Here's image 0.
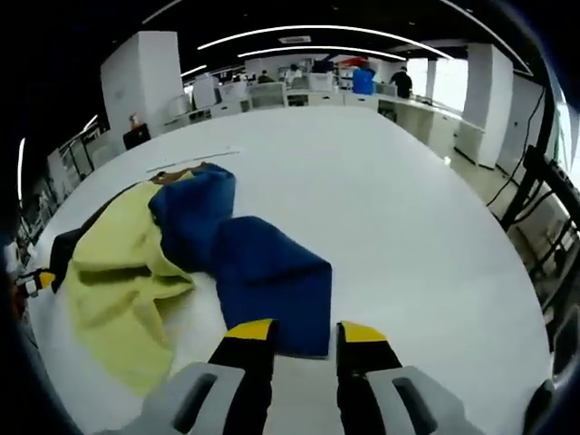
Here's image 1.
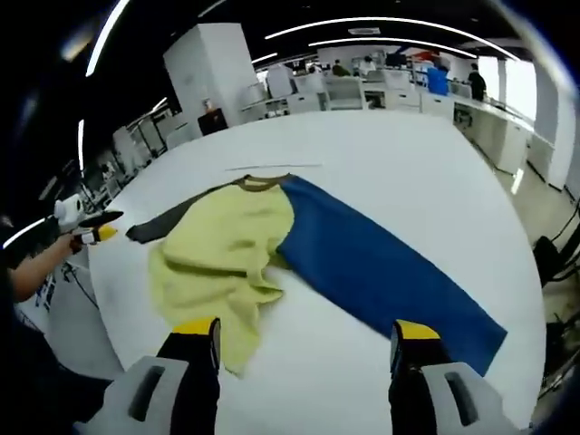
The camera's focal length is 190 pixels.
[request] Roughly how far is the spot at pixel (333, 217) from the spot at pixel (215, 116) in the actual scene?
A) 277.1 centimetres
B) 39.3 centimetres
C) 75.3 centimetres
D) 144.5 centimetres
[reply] A
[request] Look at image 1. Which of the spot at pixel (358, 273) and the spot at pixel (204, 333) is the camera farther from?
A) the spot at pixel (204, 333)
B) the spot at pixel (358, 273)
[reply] B
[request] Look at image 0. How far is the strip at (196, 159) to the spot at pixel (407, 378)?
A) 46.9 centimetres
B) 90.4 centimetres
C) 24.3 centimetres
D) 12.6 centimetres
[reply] A
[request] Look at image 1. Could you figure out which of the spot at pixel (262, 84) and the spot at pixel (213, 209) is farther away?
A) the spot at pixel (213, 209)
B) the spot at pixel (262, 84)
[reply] B
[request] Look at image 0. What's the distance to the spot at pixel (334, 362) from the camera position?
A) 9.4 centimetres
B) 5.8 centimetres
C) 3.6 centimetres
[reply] A
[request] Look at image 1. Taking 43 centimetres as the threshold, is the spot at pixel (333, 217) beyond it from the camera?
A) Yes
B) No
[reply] B
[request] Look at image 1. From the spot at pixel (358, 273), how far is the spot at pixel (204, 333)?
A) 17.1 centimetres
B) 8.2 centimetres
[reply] A
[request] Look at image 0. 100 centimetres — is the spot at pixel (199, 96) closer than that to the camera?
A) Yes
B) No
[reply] B
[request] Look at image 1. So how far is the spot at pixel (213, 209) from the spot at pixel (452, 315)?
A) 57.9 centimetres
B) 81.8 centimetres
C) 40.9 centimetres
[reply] C
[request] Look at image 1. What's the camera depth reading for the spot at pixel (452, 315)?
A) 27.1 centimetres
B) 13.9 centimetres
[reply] B
